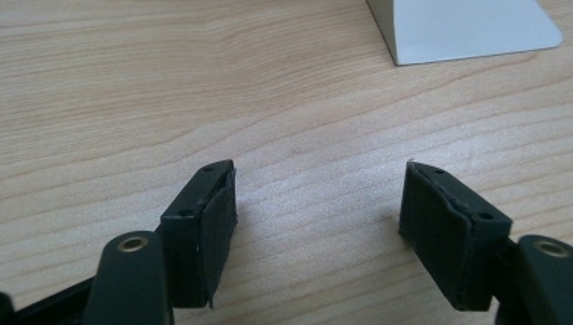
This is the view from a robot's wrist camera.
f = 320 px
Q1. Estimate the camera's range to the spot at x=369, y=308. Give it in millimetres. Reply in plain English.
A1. The spot at x=369, y=308 lies at roughly 95 mm from the camera.

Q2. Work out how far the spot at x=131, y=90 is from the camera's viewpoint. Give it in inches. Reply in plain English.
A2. The distance from the camera to the spot at x=131, y=90 is 5.3 in.

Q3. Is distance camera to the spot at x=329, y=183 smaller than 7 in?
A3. Yes

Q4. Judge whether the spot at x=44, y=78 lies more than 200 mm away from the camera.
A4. No

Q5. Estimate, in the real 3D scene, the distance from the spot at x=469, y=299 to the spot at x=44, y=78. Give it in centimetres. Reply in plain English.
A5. Taking depth into account, the spot at x=469, y=299 and the spot at x=44, y=78 are 17.4 cm apart.

